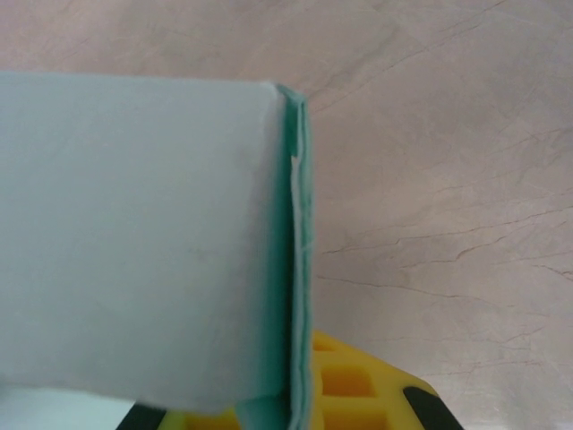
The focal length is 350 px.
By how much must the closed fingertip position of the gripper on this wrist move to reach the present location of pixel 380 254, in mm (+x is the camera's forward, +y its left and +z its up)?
(129, -61, 11)

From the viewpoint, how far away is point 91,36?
0.339 meters

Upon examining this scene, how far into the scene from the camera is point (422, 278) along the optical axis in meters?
0.212

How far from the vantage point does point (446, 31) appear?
21.8cm

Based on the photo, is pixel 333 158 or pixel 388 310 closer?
pixel 388 310

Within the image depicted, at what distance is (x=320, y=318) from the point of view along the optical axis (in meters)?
0.233

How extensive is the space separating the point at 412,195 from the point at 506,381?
4.53 inches

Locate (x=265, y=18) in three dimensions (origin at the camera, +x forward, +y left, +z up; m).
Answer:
(0.268, 0.013, 0.152)

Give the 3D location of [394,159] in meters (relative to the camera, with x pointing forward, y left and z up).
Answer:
(0.224, -0.071, 0.036)

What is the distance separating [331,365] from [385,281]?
15.9 cm

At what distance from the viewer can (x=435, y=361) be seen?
206 millimetres

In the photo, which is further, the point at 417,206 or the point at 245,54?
the point at 245,54

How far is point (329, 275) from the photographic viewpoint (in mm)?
233

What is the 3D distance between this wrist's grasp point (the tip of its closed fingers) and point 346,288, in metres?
0.142

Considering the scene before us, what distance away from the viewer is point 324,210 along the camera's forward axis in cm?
23.8

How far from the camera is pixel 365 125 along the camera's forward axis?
233 mm

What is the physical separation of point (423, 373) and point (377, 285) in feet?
0.187

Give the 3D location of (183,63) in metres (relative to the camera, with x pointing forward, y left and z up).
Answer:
(0.294, 0.083, 0.129)

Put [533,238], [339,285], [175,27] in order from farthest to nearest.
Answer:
[175,27], [339,285], [533,238]

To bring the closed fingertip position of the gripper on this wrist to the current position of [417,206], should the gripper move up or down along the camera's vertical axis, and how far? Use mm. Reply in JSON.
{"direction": "up", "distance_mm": 41}

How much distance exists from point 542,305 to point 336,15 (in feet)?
0.733

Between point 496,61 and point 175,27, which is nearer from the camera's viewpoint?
point 496,61

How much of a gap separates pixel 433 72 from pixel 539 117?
0.213 ft

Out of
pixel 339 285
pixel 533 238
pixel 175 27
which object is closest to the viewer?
pixel 533 238

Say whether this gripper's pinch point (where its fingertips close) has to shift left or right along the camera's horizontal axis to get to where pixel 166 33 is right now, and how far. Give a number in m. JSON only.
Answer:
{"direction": "left", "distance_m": 0.102}

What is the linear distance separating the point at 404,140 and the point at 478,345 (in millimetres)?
129

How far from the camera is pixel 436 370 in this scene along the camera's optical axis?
20.5 cm
